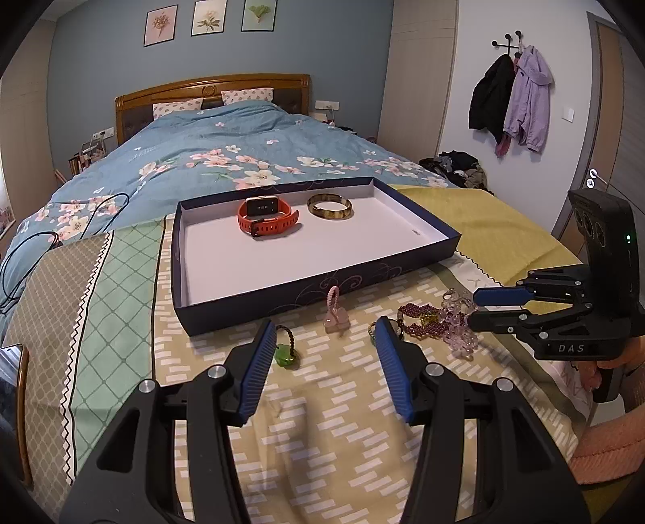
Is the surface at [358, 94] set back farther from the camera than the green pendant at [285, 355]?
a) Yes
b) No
a

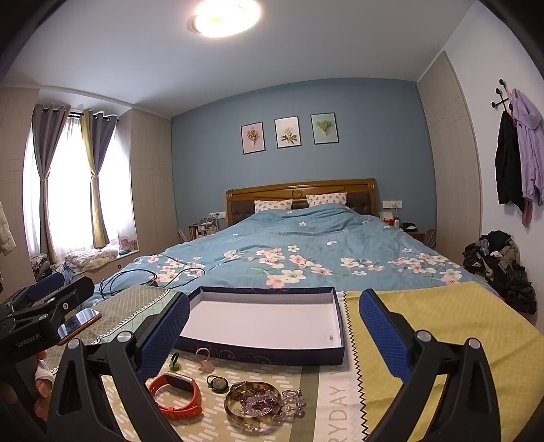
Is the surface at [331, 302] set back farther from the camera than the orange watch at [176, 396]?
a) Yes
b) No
a

